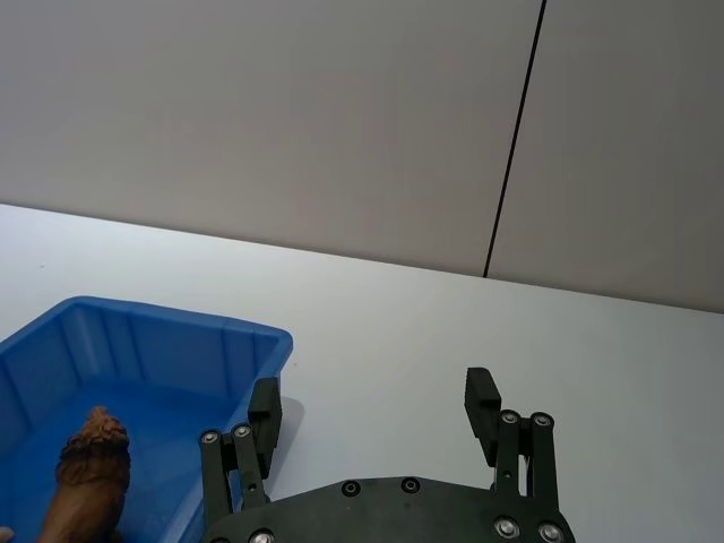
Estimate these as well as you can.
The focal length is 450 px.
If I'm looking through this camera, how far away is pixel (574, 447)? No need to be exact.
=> About 33 centimetres.
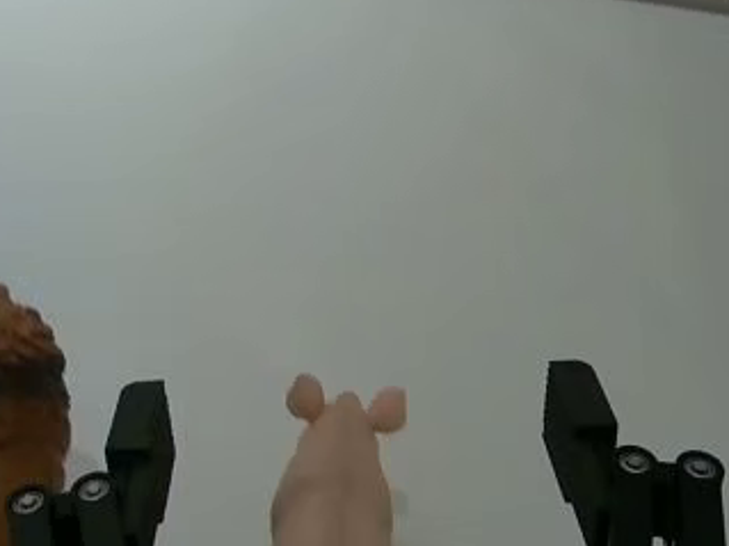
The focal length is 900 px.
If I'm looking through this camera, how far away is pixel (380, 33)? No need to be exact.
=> About 46 centimetres.
